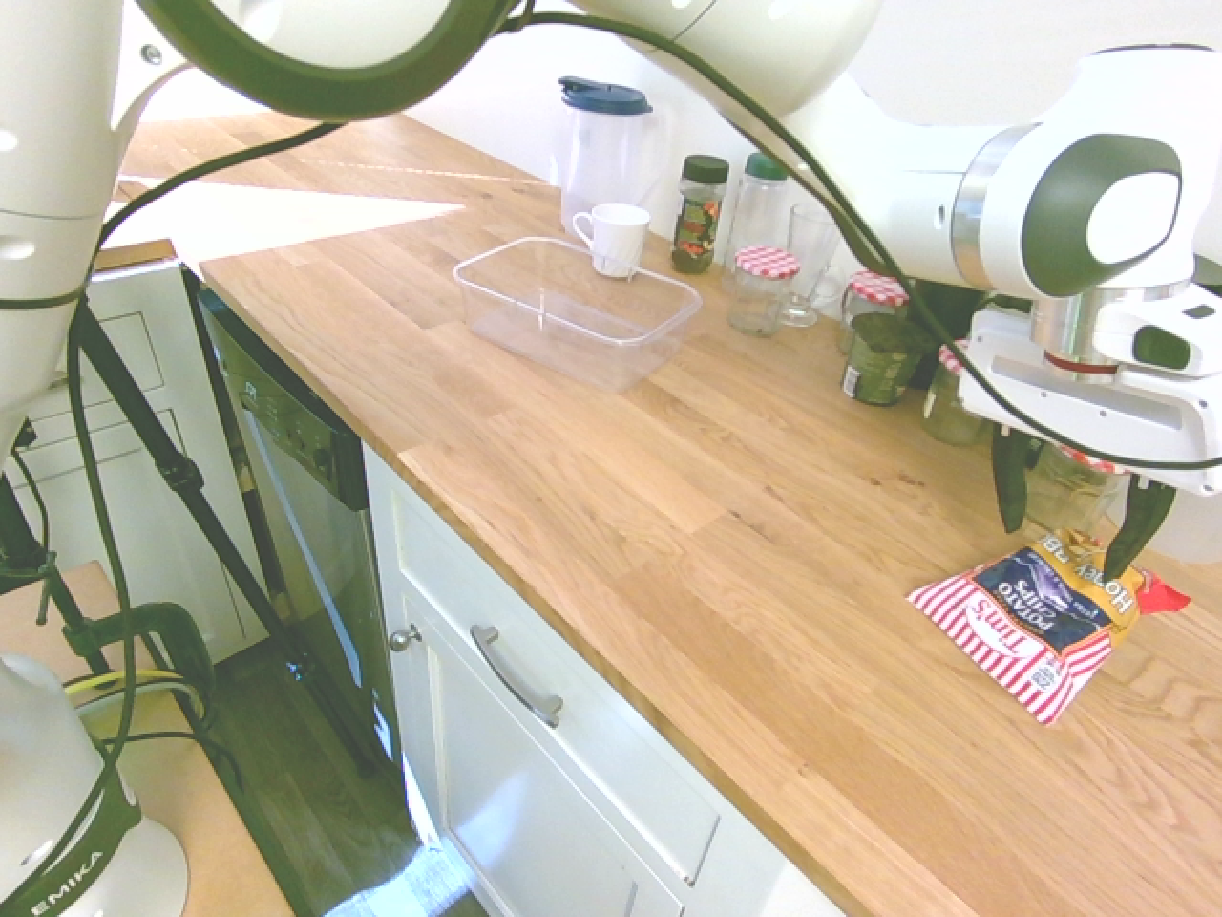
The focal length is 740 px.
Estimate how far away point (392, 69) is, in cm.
19.9
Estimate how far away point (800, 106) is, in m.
0.33
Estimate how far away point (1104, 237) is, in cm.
38.9
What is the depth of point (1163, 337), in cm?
43.8
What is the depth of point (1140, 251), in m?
0.40
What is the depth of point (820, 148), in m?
0.43
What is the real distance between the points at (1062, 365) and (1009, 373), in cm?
5.9
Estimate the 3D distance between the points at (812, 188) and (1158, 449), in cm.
27.6
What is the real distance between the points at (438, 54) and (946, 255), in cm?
34.5
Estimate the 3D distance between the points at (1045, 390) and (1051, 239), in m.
0.18
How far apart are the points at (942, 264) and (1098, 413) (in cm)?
16.4
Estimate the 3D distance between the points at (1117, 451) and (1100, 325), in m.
0.09
